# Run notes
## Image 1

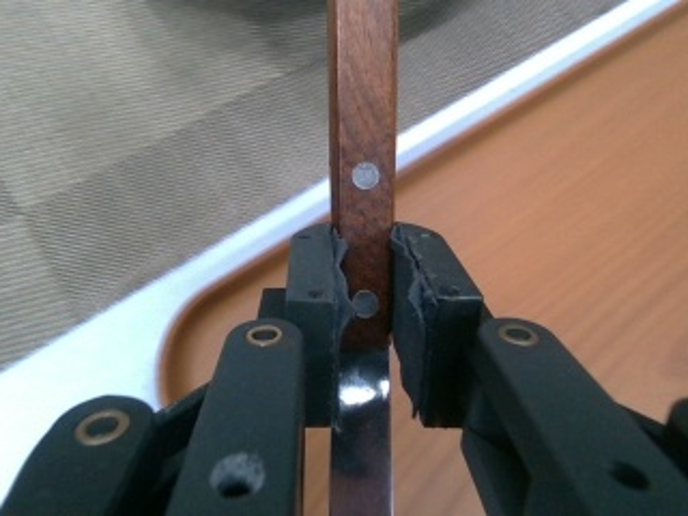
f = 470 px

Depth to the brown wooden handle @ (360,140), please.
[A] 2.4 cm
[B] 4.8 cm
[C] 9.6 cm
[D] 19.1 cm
[C] 9.6 cm
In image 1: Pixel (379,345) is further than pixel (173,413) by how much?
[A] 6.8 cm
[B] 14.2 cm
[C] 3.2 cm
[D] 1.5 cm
[C] 3.2 cm
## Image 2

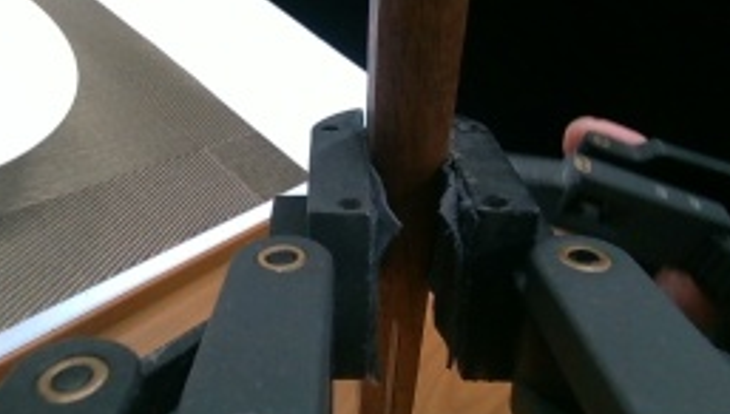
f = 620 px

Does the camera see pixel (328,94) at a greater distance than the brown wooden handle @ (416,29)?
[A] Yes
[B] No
[A] Yes
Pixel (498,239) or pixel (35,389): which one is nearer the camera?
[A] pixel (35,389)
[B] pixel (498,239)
[A] pixel (35,389)
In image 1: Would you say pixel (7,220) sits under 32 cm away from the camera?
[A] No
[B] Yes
[B] Yes
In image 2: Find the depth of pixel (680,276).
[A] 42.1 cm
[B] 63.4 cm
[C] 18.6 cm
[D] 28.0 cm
[C] 18.6 cm
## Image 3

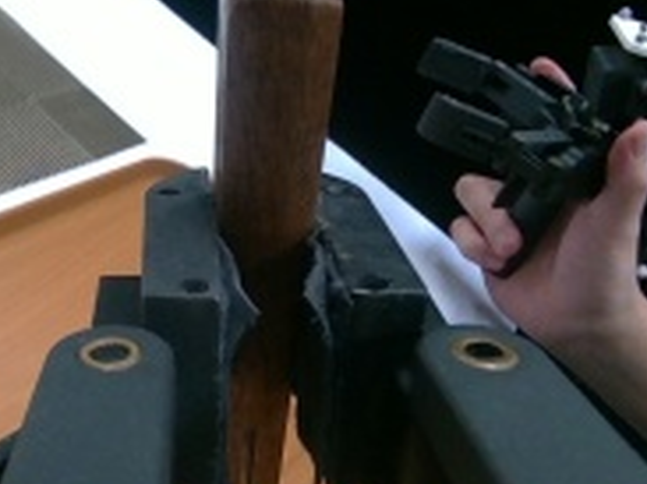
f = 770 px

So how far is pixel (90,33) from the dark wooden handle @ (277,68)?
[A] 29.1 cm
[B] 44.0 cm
[B] 44.0 cm
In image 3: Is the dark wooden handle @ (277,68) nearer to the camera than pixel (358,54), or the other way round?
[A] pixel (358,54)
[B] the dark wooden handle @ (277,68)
[B] the dark wooden handle @ (277,68)
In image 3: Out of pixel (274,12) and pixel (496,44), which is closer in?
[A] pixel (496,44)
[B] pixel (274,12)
[B] pixel (274,12)
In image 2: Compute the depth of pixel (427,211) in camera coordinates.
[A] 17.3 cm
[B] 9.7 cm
[B] 9.7 cm
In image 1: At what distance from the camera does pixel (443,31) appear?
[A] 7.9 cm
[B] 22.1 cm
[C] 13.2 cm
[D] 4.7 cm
[B] 22.1 cm
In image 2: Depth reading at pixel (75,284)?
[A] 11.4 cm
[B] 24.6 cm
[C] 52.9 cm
[B] 24.6 cm
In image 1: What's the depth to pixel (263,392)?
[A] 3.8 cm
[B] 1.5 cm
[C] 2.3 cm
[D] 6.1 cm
[D] 6.1 cm
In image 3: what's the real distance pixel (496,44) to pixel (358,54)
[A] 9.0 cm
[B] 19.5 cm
[B] 19.5 cm
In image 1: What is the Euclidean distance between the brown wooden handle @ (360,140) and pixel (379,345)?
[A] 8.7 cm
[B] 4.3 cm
[B] 4.3 cm
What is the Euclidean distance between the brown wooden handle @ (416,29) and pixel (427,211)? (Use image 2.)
2.9 cm
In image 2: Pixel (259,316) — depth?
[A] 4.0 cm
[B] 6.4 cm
[B] 6.4 cm
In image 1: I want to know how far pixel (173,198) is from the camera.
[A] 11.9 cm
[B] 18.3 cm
[B] 18.3 cm
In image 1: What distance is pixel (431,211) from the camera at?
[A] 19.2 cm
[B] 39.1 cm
[A] 19.2 cm
